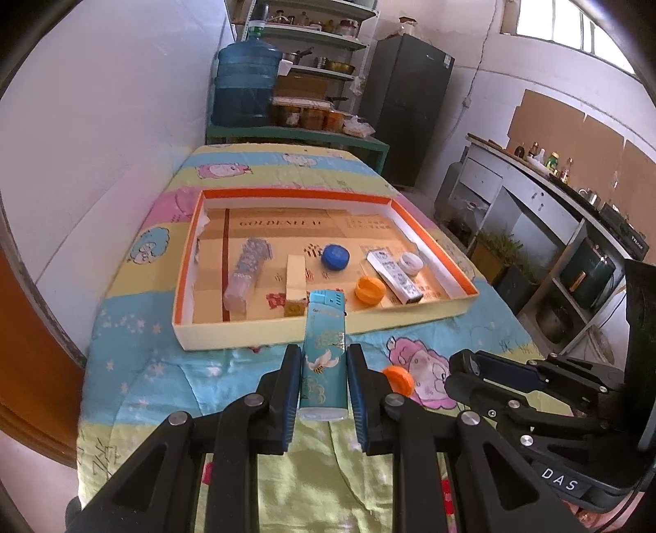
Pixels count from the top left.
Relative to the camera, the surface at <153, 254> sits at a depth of 23.4 cm.
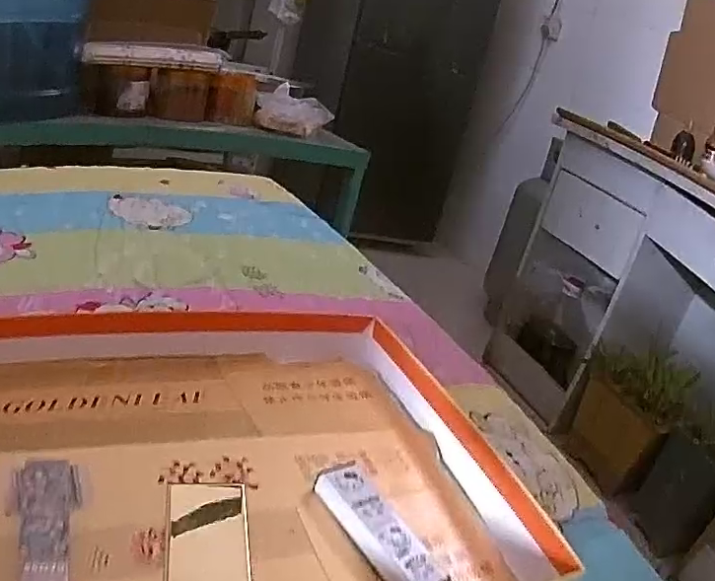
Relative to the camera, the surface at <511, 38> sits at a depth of 228.0 cm.
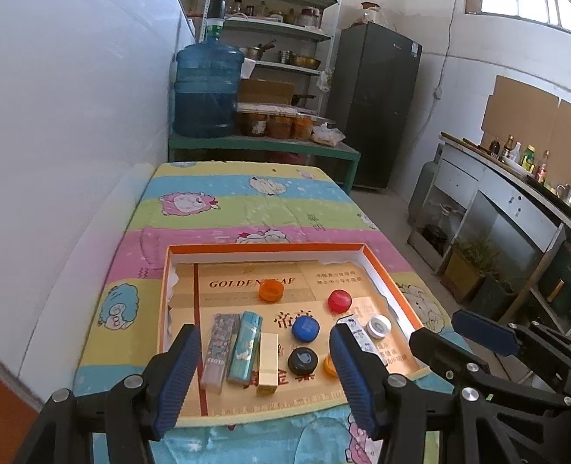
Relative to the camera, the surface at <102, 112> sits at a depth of 27.4 cm.
